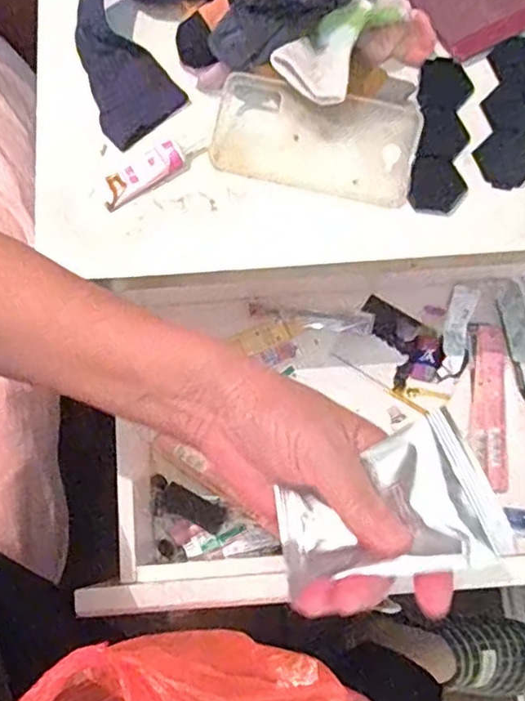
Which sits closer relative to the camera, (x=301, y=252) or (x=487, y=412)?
(x=301, y=252)

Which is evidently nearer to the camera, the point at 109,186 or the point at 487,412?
the point at 109,186

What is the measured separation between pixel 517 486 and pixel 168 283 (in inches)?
16.12

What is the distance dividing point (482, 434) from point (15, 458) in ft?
1.558

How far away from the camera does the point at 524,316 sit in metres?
0.692

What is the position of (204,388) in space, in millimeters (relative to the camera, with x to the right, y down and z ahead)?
(-30, 19, 310)

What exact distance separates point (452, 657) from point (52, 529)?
51.8cm

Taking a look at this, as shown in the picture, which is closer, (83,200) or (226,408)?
(226,408)

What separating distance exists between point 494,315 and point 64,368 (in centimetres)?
51.2

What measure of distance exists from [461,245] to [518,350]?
0.210 metres

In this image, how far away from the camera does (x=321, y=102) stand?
1.679 feet

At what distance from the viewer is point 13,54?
0.722 m

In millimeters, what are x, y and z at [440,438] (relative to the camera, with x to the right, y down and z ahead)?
(78, 39, 273)

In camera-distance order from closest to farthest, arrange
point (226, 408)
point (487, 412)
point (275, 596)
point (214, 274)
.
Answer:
point (226, 408) < point (275, 596) < point (214, 274) < point (487, 412)

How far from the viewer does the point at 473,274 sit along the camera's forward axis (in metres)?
0.711

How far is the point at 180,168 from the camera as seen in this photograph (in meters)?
0.531

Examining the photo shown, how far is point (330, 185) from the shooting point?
1.756 feet

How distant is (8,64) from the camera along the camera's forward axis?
0.703 metres

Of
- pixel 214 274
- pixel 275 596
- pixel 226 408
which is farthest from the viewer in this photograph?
pixel 214 274

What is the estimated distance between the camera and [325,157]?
537 millimetres

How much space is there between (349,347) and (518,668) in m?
0.486

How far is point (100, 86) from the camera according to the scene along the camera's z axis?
54.5 cm

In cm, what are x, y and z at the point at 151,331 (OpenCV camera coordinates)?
(-5.9, -1.0, 32.3)
